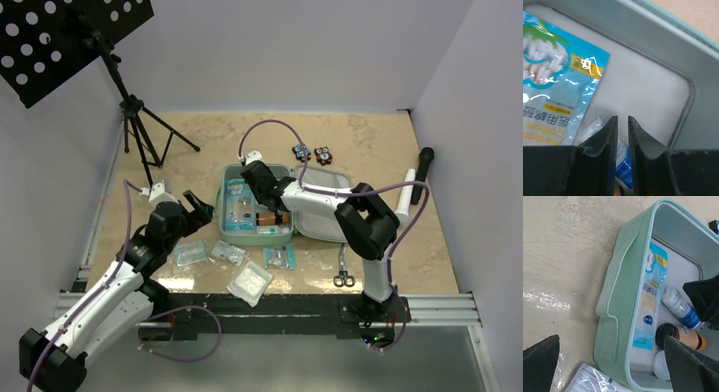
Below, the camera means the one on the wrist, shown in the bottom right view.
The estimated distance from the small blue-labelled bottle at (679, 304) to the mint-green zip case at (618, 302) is 0.143m.
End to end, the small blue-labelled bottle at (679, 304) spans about 0.094m.
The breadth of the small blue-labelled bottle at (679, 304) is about 0.033m.
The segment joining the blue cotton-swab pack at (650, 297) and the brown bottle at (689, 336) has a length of 0.091m.
